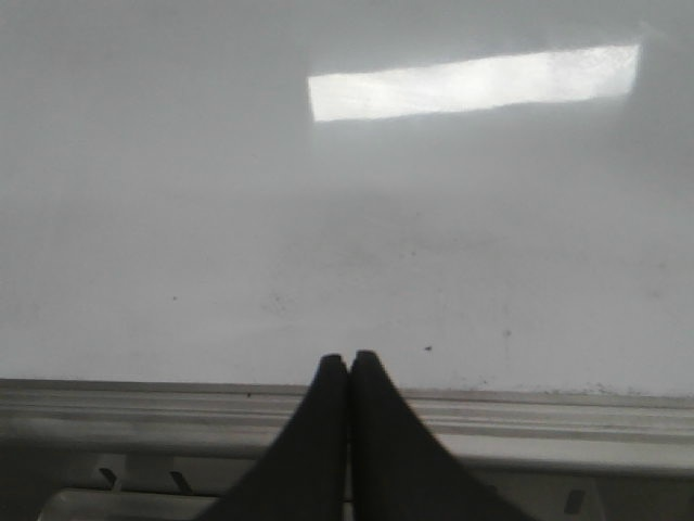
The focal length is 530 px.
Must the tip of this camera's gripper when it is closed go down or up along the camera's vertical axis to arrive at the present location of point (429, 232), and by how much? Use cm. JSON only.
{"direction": "up", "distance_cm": 3.7}

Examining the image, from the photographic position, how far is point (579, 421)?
5.83 inches

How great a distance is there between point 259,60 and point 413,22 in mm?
54

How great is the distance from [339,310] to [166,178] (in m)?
0.07

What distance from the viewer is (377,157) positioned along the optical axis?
0.585ft

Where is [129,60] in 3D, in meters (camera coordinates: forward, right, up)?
(0.189, -0.078, 0.067)

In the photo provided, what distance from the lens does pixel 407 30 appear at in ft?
0.59

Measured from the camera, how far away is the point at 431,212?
0.575 ft

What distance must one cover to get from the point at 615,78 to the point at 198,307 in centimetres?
15.9

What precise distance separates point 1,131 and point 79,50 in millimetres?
40

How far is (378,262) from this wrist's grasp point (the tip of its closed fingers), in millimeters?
65

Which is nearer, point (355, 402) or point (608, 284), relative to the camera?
point (355, 402)

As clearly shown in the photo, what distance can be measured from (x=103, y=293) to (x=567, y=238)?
0.15m

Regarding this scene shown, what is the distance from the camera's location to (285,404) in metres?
0.17

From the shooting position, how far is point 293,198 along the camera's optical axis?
179 mm

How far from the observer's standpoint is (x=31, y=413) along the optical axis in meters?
0.17

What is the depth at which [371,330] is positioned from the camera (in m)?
0.17

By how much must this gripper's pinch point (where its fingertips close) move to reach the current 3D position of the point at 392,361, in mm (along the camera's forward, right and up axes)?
(49, 12, -4)

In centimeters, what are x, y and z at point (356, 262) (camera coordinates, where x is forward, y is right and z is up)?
(17.5, 0.2, -0.4)

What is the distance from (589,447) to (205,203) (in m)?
0.14

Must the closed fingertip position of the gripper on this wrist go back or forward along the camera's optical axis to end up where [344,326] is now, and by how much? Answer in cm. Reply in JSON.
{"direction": "forward", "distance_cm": 5.5}

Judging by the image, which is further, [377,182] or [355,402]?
[377,182]

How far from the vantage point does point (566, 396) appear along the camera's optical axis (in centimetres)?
16.1

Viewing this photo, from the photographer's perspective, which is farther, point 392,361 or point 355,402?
point 392,361

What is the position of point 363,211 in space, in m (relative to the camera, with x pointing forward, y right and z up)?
(0.177, 0.004, 0.013)
